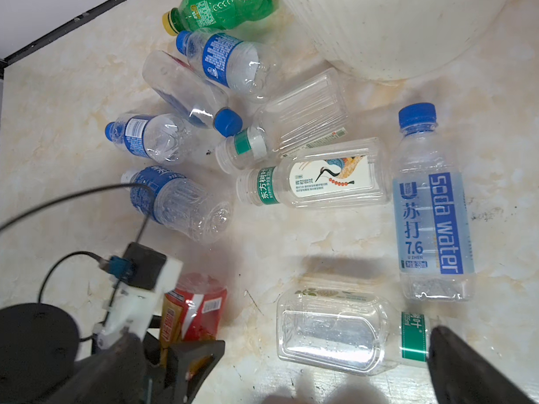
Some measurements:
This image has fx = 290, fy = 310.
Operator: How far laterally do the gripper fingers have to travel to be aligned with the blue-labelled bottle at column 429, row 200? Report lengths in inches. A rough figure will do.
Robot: right by 5 inches
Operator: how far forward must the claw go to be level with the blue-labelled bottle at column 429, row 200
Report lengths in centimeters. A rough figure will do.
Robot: about 15 centimeters
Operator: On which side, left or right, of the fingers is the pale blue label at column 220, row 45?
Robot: left
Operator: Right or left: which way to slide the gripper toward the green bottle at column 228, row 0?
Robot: left
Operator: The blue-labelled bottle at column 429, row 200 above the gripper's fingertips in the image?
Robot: yes
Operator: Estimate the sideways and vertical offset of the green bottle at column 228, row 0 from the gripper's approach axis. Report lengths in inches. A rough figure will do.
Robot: left by 3 inches / up by 4 inches
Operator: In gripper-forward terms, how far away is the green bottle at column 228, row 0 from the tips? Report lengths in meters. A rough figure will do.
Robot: about 0.35 meters
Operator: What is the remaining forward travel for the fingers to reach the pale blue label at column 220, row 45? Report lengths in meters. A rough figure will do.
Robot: about 0.31 meters
